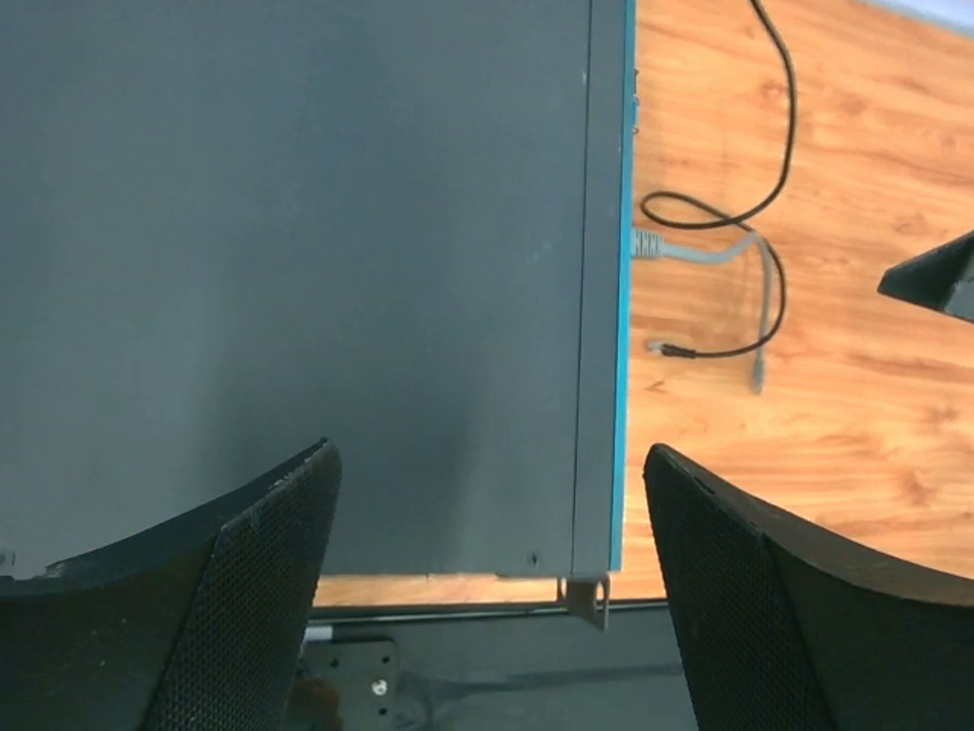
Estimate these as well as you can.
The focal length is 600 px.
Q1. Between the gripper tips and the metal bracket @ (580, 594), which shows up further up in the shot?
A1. the gripper tips

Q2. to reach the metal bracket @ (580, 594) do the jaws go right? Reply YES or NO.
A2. YES

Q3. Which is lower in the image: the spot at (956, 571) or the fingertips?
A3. the spot at (956, 571)

